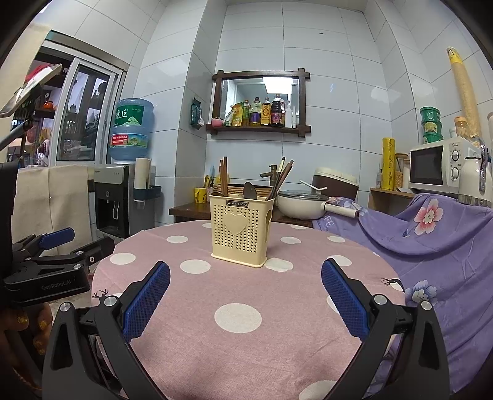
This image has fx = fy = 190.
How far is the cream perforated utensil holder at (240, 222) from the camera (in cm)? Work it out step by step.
Physical size ~ 13.5 cm
Edges: (211, 226), (268, 233)
Apparent size = sqrt((268 - 211)**2 + (233 - 226)**2) = 57 px
Distance = focal length * physical size / apparent size = 190 * 13.5 / 57 = 45.0 cm
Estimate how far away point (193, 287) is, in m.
0.317
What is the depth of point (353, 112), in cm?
113.3
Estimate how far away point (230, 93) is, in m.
1.338
